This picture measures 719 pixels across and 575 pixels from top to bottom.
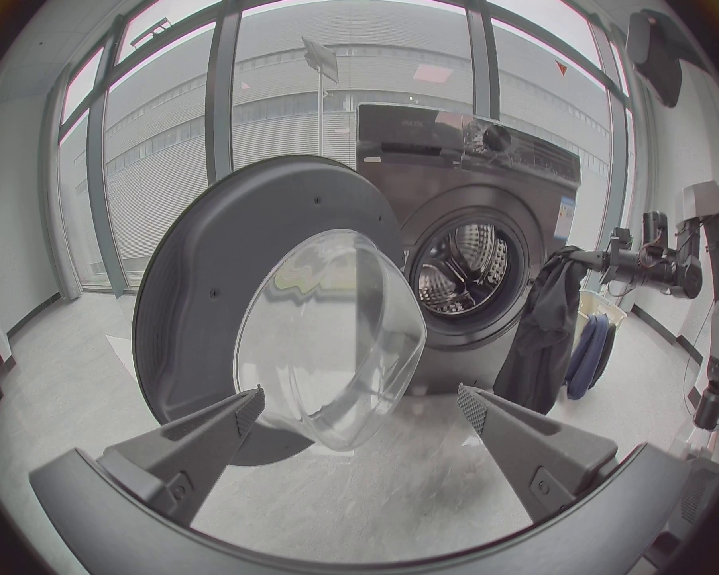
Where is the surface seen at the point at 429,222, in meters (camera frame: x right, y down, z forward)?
(0.155, -0.144, 0.434)

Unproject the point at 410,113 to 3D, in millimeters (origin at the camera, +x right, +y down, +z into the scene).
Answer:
(102, -343, 324)

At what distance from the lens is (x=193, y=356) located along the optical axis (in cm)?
13.4

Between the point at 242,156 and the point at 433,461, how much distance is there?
1668mm

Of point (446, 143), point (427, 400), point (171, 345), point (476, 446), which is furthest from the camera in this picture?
point (427, 400)

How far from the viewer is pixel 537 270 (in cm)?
46.5

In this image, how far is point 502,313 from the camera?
52.4cm

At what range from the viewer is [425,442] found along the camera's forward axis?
0.53 m

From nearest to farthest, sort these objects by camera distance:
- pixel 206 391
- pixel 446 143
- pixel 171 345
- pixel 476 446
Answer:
1. pixel 171 345
2. pixel 206 391
3. pixel 446 143
4. pixel 476 446

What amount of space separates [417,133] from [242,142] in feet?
3.84

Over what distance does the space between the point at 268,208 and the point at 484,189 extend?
44.8 centimetres

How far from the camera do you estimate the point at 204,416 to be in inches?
2.25

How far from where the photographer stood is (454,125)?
1.070ft

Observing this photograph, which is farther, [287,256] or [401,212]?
[401,212]

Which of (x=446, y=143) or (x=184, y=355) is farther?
(x=446, y=143)

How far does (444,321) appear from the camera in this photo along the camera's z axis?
1.861ft

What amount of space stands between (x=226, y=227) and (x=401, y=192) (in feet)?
1.17

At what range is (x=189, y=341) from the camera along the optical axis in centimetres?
13.0

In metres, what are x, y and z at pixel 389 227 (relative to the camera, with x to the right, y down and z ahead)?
(0.051, -0.099, 0.334)

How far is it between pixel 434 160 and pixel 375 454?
768 mm

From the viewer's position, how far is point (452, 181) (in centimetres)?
38.1

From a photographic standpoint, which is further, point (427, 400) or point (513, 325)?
point (427, 400)

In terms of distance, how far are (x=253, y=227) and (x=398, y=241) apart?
10.79 inches
